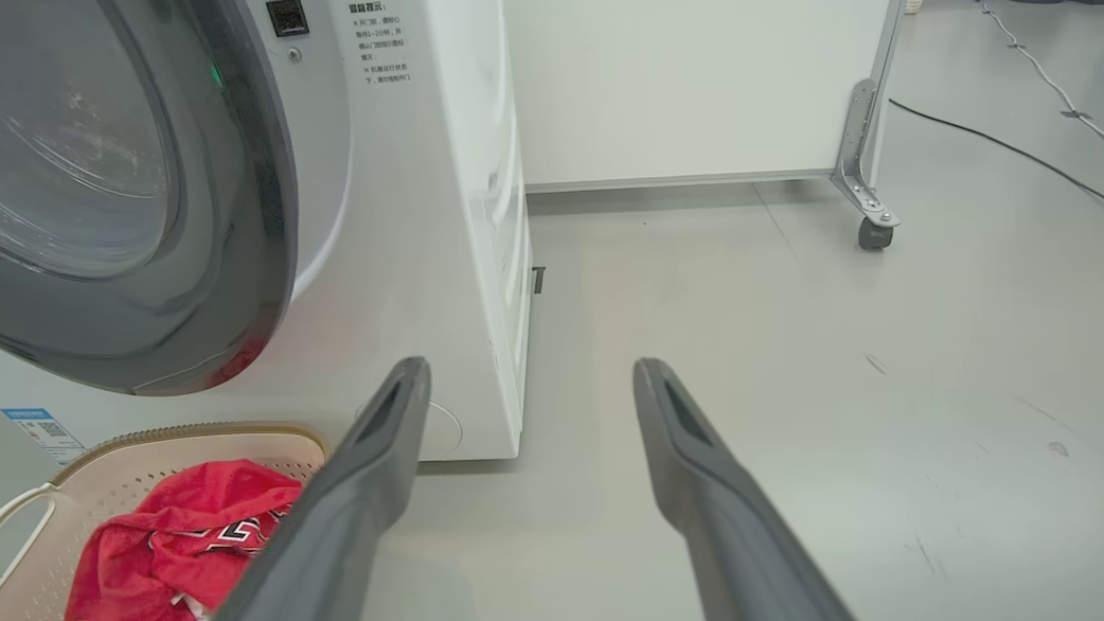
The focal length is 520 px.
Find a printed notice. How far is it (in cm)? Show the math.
Pixel: (376, 22)
Edge pixels: (355, 46), (408, 38)
Apparent size = √((408 - 355)² + (46 - 38)²) = 54 px
Actual size ≈ 3.1 cm
Distance from the camera = focal length × actual size / apparent size = 520 × 3.1 / 54 = 29.9 cm
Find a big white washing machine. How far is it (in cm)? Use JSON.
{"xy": [66, 153], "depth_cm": 40.6}
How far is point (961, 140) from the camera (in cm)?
112.2
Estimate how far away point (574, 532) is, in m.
0.521
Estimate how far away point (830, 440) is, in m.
0.571
